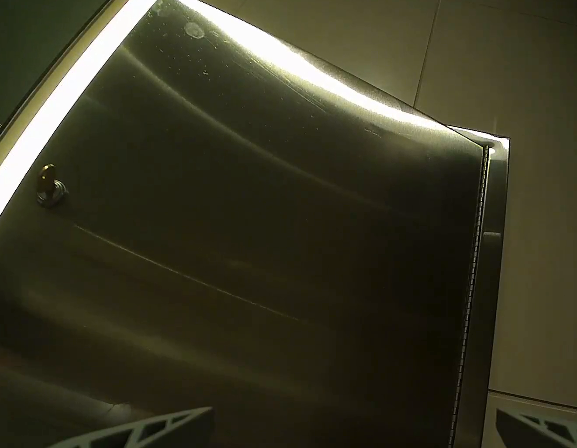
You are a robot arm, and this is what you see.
**Question:** Please compute the straight-line distance between the spot at pixel <476, 48> and the spot at pixel <522, 300>. [centimeters] Leave out the unit.
**Answer:** 39.6

**Question:** What's the depth of the spot at pixel <476, 48> in this frame in centimeters? Leave out the unit.
**Answer:** 59.8

**Question:** Please compare the spot at pixel <451, 323> and the spot at pixel <121, 254> and say which is nearer to the camera.
**Answer:** spot at pixel <451, 323>

**Question:** How far does the spot at pixel <349, 19> lie from the point of view of this shot in centimeters? Leave out the unit.
**Answer:** 66.9

